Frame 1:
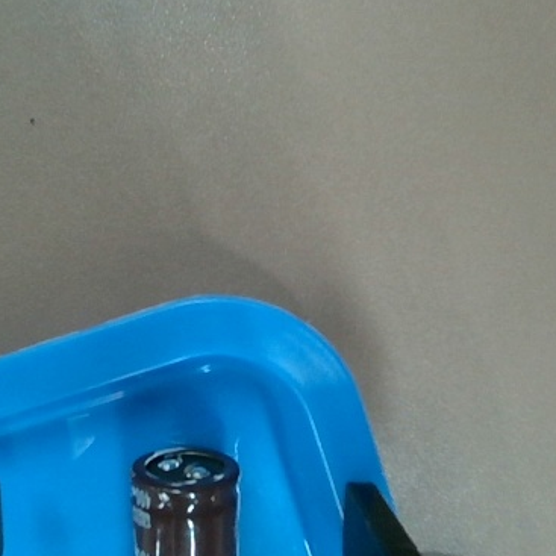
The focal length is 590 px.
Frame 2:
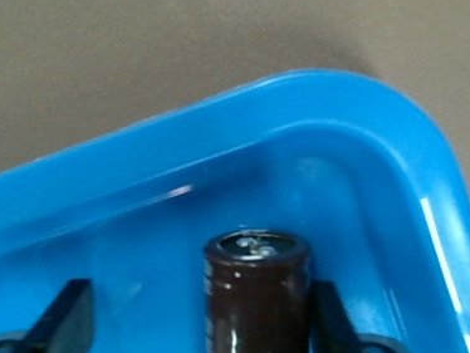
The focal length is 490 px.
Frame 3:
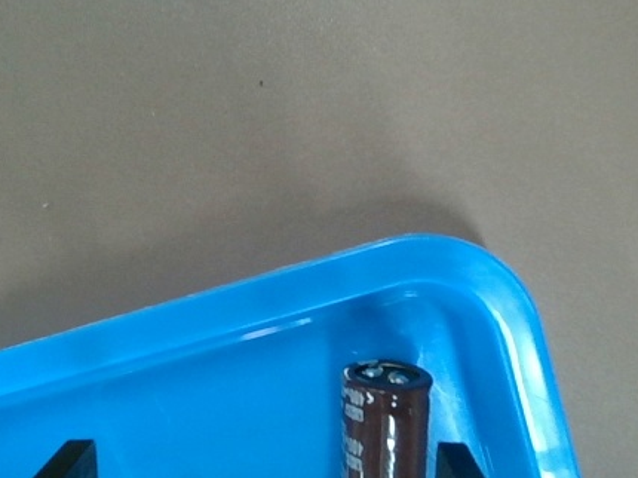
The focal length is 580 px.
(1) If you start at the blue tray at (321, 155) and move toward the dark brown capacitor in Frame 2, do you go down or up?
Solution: down
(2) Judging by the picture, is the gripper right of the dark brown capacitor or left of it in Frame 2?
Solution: left
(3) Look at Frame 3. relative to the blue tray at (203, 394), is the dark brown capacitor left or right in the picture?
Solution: right
